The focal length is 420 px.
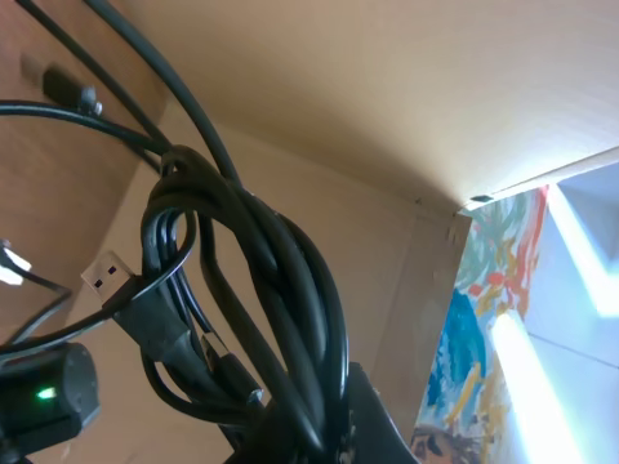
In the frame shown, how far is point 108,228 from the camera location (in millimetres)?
896

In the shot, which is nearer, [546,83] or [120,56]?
[546,83]

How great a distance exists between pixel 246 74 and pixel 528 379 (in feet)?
7.486

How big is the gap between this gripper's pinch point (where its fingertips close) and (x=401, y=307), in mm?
912

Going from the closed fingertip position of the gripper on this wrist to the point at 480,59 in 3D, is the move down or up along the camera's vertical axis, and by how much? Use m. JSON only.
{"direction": "up", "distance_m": 0.243}

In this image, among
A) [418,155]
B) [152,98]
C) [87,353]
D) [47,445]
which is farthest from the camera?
[152,98]

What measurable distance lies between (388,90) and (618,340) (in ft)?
8.206

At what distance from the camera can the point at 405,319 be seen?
0.968m

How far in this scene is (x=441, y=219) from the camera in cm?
99.2

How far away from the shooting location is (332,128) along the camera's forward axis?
0.791 meters

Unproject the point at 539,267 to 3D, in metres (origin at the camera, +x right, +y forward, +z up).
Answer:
(1.403, 2.467, -0.215)

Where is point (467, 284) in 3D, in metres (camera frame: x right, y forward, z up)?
(0.926, 2.400, -0.305)

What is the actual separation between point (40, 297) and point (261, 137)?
522mm

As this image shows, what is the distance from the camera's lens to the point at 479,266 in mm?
2422

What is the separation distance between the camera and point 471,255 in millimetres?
2428

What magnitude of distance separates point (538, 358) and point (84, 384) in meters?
2.575

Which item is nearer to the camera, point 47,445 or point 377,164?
point 47,445

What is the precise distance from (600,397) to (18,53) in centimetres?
297.4

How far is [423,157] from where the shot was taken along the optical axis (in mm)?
782

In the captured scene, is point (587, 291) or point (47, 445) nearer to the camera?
point (47, 445)

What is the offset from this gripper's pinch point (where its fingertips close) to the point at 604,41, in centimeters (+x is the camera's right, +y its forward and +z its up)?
(29.7, 31.3, 22.8)

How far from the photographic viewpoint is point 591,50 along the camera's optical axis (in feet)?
1.388

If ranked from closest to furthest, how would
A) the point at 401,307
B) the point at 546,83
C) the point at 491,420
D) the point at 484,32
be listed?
the point at 484,32, the point at 546,83, the point at 401,307, the point at 491,420

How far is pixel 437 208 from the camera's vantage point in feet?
3.241

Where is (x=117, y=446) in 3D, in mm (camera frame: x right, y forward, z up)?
(-382, 849, -430)

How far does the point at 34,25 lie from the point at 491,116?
58.1 centimetres

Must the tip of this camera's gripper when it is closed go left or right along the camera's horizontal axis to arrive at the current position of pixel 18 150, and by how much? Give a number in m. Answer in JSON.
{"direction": "left", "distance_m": 0.357}
